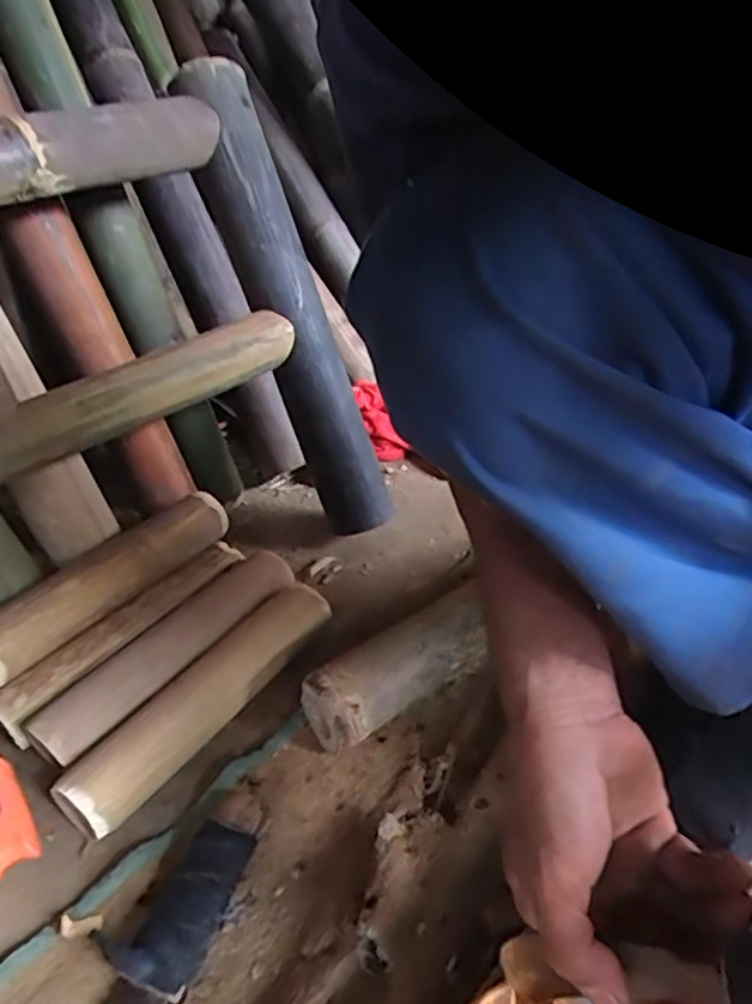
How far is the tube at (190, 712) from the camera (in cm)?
59.3
